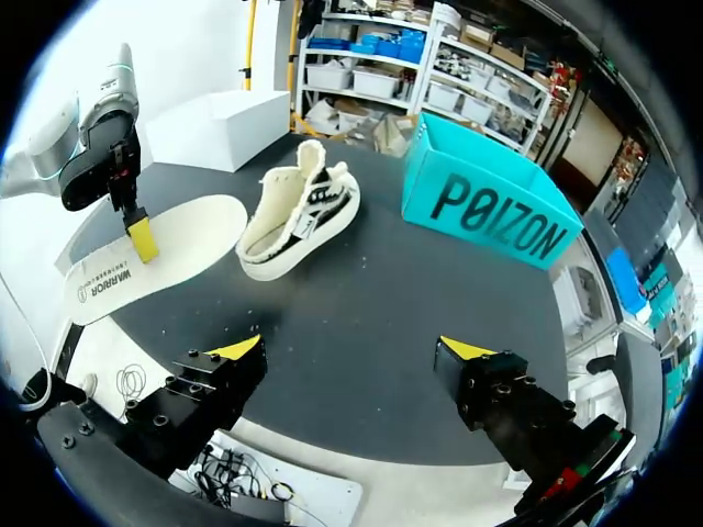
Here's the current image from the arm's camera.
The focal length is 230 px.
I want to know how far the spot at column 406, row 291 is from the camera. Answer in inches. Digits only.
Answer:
13.2
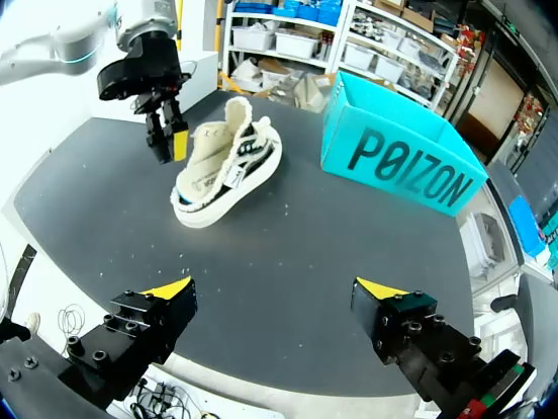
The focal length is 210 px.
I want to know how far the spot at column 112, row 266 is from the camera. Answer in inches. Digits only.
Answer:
9.4
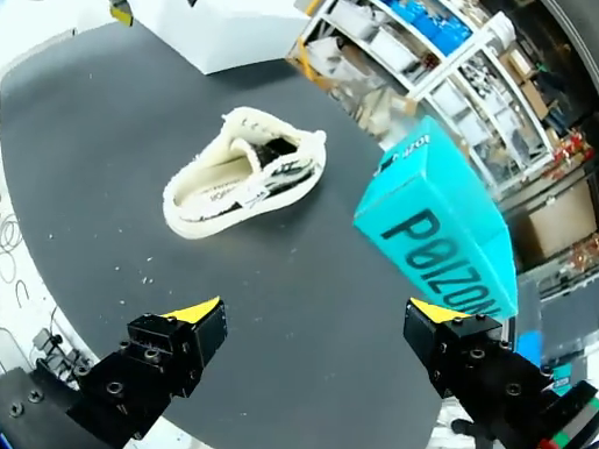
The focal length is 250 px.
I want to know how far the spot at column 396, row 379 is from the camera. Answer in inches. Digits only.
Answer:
12.7
